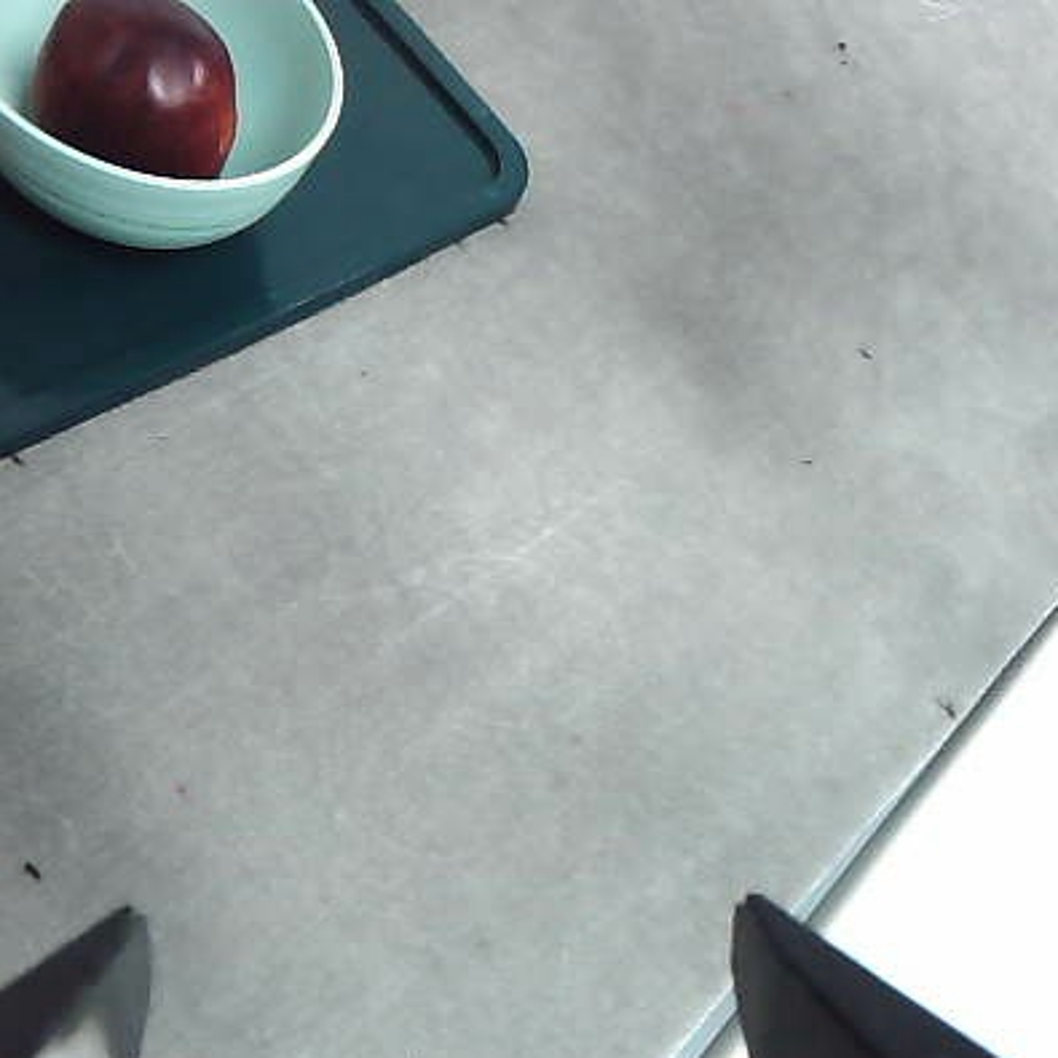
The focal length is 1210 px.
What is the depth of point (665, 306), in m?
0.481
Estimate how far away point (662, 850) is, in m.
0.379
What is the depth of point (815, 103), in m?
0.574
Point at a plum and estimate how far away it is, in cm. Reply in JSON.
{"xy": [135, 84], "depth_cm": 35.4}
